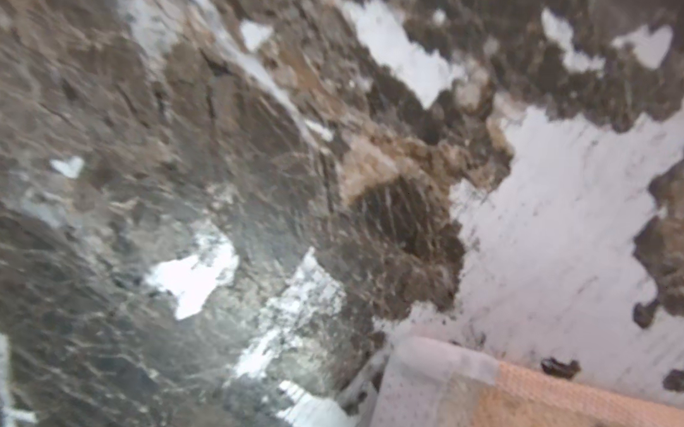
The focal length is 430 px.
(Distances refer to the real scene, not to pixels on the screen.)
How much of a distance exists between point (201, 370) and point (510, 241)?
0.269 ft

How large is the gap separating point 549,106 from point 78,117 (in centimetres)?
10.5

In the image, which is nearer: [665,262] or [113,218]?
[665,262]

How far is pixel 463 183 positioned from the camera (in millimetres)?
93

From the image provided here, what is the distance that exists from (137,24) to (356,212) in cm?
6.0

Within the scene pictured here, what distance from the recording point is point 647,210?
8.6 cm

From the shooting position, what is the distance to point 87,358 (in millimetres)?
118

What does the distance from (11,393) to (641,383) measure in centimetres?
16.1

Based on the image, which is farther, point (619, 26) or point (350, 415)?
point (350, 415)

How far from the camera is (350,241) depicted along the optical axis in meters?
0.100

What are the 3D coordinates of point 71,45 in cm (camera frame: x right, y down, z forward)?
(-5.7, -3.4, 10.6)

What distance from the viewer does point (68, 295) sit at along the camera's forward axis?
116mm

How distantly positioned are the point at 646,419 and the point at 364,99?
98mm

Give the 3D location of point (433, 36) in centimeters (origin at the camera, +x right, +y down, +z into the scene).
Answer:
(2.0, -3.5, 9.1)

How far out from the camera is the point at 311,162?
0.099m

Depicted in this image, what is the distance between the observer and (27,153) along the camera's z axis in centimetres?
11.2

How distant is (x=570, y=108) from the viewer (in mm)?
87

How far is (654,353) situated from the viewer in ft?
0.293

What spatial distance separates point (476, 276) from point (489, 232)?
0.010m

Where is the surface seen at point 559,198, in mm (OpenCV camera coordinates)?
(49, -3, 89)
